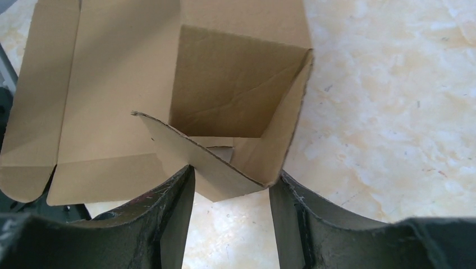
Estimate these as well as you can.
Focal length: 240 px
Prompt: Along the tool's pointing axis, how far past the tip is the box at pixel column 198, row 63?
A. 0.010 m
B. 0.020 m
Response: B. 0.020 m

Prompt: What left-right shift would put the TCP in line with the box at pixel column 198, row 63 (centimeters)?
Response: 1.4 cm to the left

